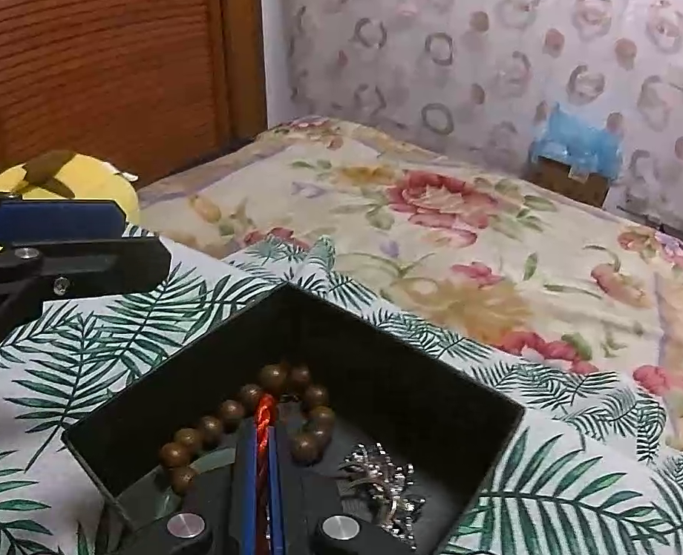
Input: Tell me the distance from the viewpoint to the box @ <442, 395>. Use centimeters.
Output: ~17.9 centimeters.
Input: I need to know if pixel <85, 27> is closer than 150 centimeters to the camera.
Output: Yep.
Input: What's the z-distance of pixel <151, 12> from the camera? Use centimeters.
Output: ~89.8 centimeters.
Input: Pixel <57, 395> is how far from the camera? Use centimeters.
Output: ~22.0 centimeters.
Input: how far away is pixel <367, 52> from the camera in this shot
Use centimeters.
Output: ~190.1 centimeters.
